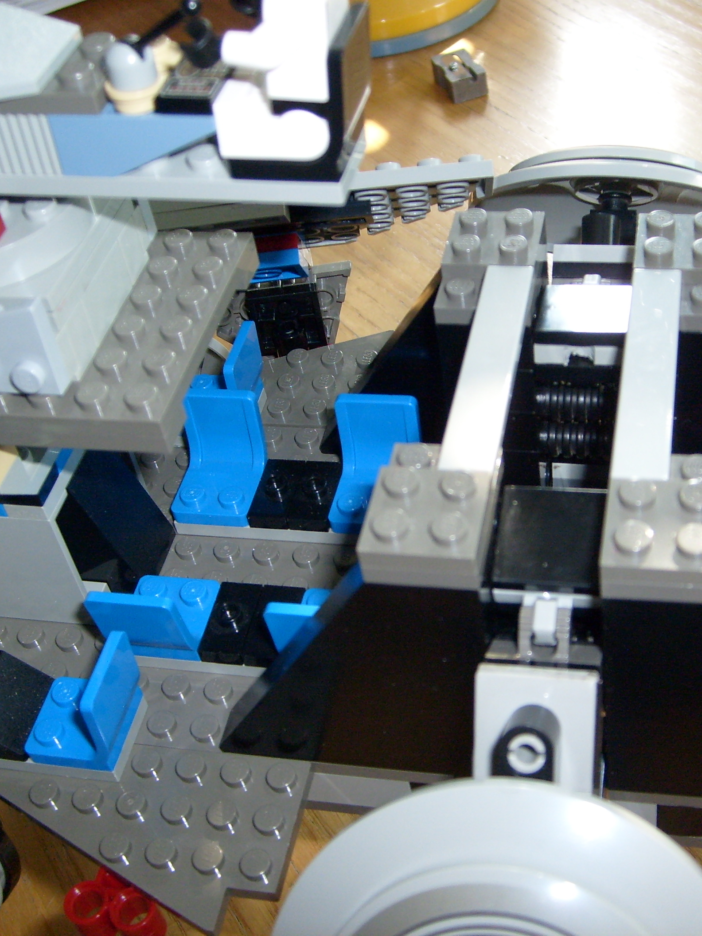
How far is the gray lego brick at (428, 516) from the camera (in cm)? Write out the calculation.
Endpoints: (427, 443), (427, 587)
Real size ≈ 2.0 cm
Size in the image = 587 − 443 = 144 px
Focal length ≈ 1260 px
Distance = focal length × real size / size in the image = 1260 × 2.0 / 144 = 17.5 cm
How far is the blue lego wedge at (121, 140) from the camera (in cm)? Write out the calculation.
Endpoints: (56, 150), (214, 121)
Real size ≈ 2.2 cm
Size in the image = √((214 − 56)² + (150 − 121)²) = 161 px
Distance = focal length × real size / size in the image = 1260 × 2.2 / 161 = 17.2 cm
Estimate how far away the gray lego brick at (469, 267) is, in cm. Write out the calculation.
Endpoints: (467, 209), (467, 324)
Real size ≈ 2.0 cm
Size in the image = 324 − 209 = 115 px
Distance = focal length × real size / size in the image = 1260 × 2.0 / 115 = 21.9 cm
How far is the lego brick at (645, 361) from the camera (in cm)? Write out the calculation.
Endpoints: (655, 269), (639, 479)
Real size ≈ 3.2 cm
Size in the image = √((655 − 639)² + (479 − 269)²) = 211 px
Distance = focal length × real size / size in the image = 1260 × 3.2 / 211 = 19.1 cm
